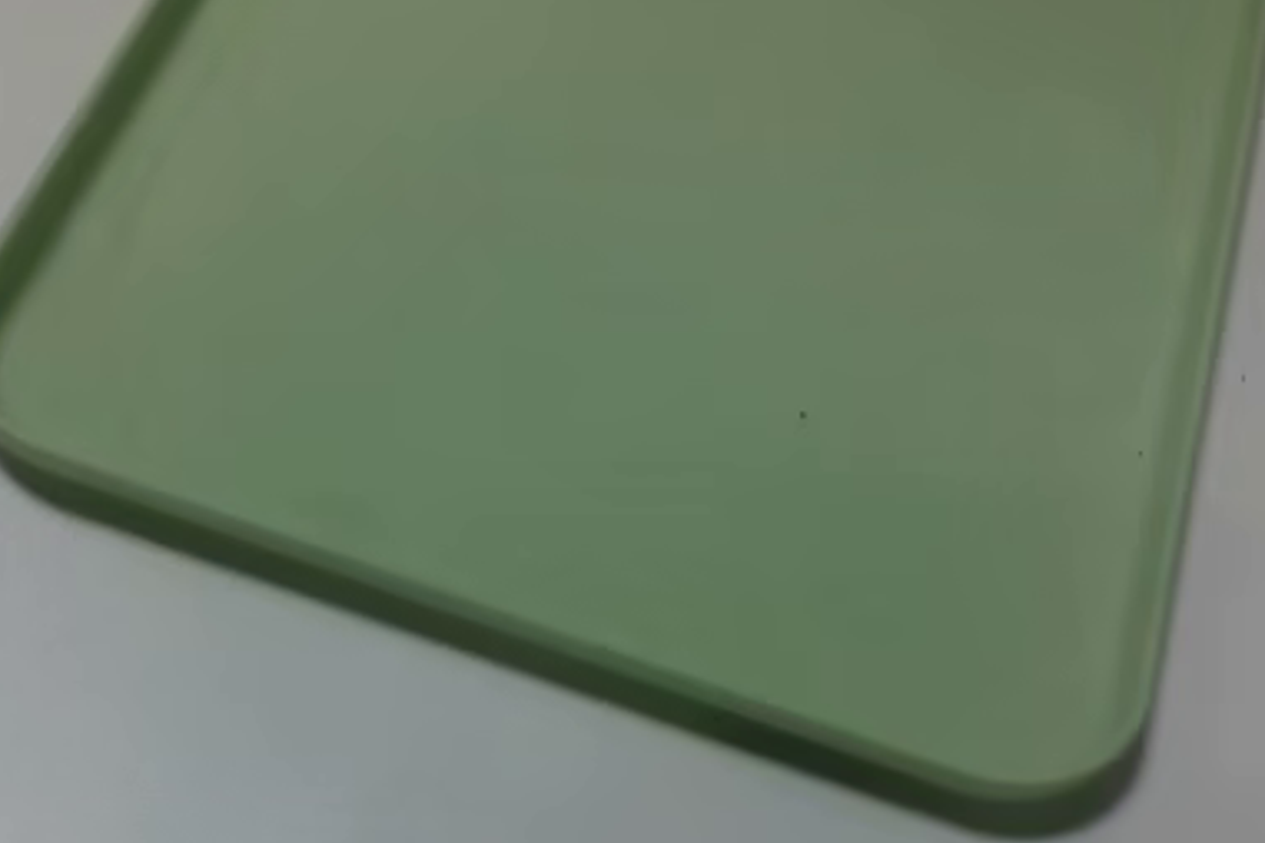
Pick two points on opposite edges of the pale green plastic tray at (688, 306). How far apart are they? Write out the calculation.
Real size ≈ 26.3 cm
Edge pixels: (52, 163), (1206, 369)
Apparent size = √((1206 - 52)² + (369 - 163)²) = 1172 px
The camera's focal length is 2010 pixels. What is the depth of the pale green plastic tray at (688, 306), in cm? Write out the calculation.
Distance from the camera = focal length · real size / apparent size = 2010 · 26.3 / 1172 = 45.1 cm
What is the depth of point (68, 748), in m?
0.387
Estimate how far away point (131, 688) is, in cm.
39.5
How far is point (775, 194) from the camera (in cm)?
47.9
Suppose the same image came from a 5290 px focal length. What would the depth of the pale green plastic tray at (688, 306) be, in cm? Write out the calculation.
Distance from the camera = focal length · real size / apparent size = 5290 · 26.3 / 1172 = 118.7 cm
